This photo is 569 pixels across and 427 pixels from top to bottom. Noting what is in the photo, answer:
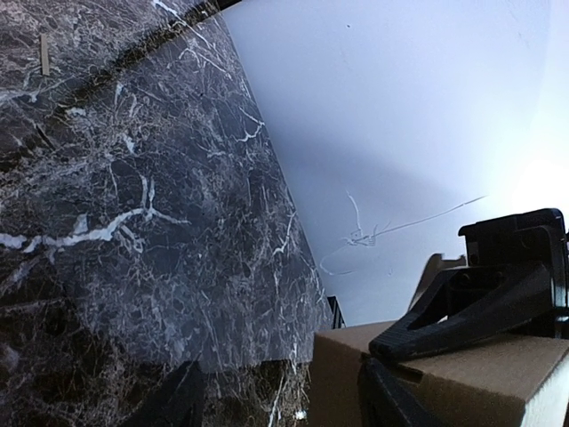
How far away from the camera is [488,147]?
0.529 meters

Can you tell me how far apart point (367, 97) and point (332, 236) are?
0.986 feet

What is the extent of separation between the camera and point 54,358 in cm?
9.5

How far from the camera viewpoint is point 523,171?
0.520m

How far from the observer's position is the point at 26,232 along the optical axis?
0.102 meters

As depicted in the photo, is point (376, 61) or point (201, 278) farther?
point (376, 61)

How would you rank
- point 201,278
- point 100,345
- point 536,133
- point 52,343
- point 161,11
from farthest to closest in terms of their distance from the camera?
point 536,133 > point 161,11 > point 201,278 > point 100,345 > point 52,343

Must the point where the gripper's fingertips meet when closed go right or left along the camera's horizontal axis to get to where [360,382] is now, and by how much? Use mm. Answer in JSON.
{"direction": "right", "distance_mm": 27}

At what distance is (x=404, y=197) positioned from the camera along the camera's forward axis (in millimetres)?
597

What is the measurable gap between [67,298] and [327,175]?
557mm

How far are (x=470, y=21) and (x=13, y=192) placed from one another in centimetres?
76.4

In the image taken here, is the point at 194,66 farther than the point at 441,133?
No

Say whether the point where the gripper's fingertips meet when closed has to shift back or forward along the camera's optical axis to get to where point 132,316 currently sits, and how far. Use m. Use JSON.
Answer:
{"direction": "forward", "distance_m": 0.057}

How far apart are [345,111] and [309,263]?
12.11 inches

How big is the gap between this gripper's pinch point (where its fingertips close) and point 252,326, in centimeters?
19.0

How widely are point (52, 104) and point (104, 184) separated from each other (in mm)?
56

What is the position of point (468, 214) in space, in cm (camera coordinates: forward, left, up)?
(57.3, -41.7, 0.0)

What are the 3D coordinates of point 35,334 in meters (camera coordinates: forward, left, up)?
(0.091, 0.099, -0.049)

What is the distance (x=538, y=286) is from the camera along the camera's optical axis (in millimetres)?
87

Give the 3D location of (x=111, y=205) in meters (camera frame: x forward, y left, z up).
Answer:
(0.158, 0.095, 0.006)

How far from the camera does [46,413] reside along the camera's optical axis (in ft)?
0.263

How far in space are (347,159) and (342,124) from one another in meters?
0.073

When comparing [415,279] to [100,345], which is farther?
[415,279]

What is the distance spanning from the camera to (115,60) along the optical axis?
187 mm

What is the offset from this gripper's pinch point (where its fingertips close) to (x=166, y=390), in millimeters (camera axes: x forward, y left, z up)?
(-22, 33, 6)

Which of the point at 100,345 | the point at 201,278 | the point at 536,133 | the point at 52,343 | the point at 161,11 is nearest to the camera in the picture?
the point at 52,343

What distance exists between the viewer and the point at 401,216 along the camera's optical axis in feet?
1.993
